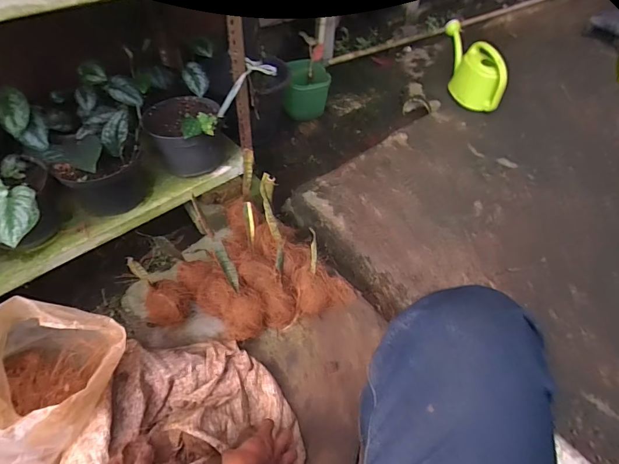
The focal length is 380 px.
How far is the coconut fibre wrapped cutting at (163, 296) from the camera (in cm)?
80.3
